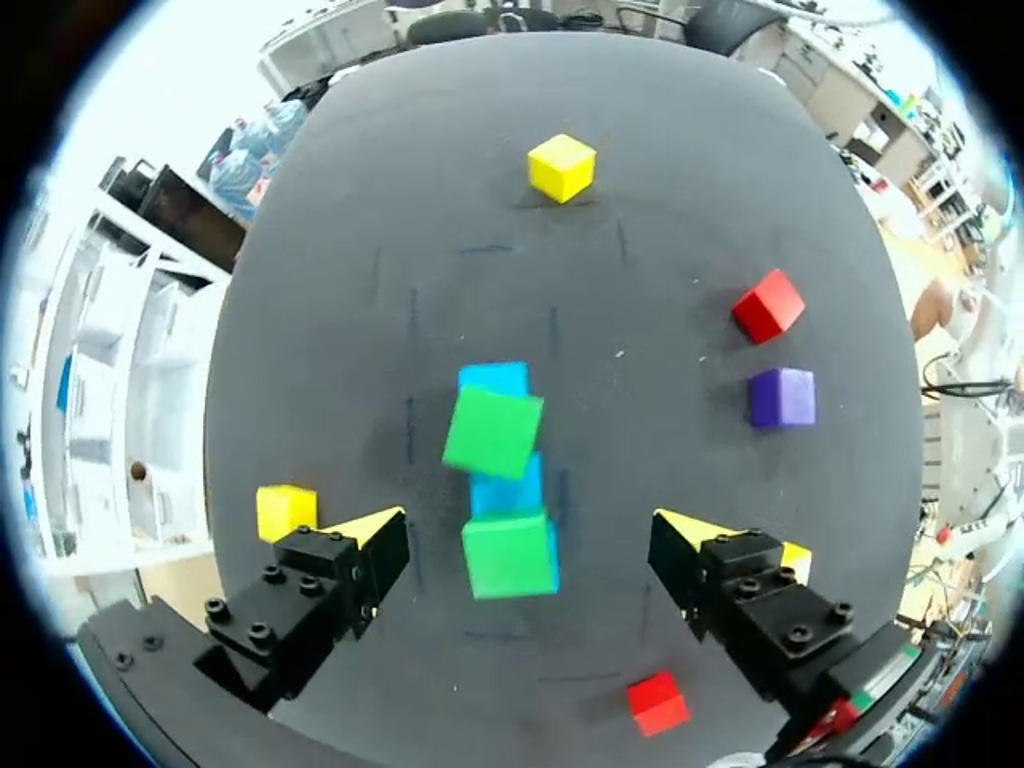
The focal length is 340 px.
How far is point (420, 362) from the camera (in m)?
0.188
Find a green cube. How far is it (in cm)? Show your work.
Position in the image: (492, 432)
Edges: (452, 424), (535, 440)
Apparent size = √((535 - 452)² + (440 - 424)²) = 85 px
Real size ≈ 3.1 cm
Distance = focal length × real size / apparent size = 340 × 3.1 / 85 = 12.4 cm
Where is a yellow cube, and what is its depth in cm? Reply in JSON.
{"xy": [564, 160], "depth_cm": 17.0}
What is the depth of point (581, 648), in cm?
15.4
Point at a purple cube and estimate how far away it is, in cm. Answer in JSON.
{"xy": [780, 391], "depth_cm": 14.3}
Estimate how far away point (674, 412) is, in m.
0.174
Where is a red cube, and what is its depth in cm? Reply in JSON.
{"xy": [770, 308], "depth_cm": 14.9}
